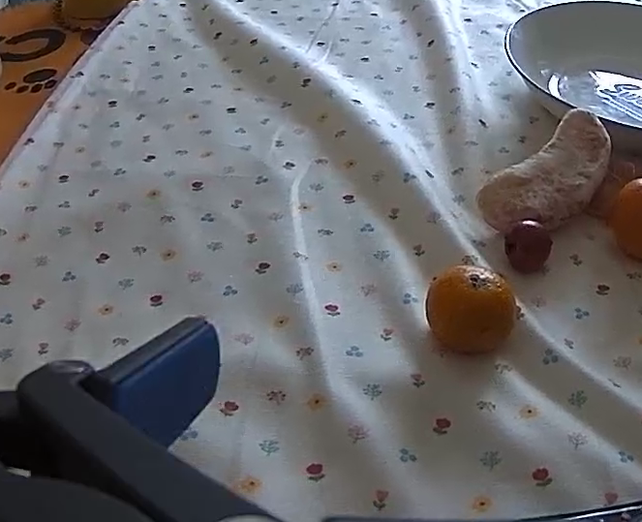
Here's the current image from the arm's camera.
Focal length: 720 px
Farther one, the spot at pixel (293, 491) or the spot at pixel (529, 111)?
=> The spot at pixel (529, 111), I'd say.
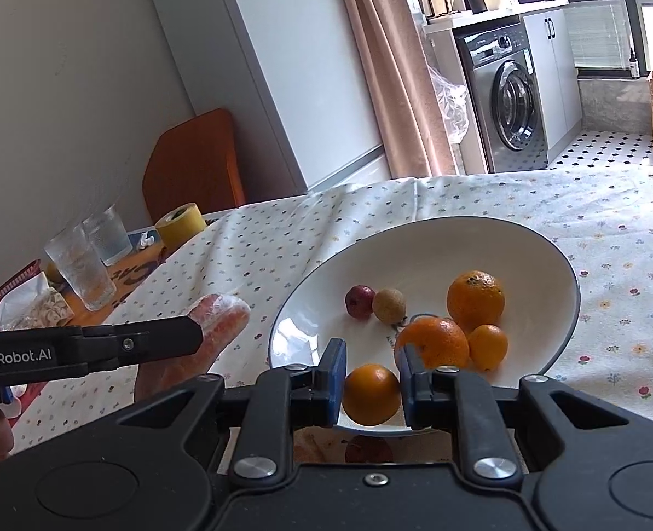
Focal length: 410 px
Farther one, the spot at pixel (636, 249) or the spot at pixel (562, 165)?
=> The spot at pixel (562, 165), I'd say.
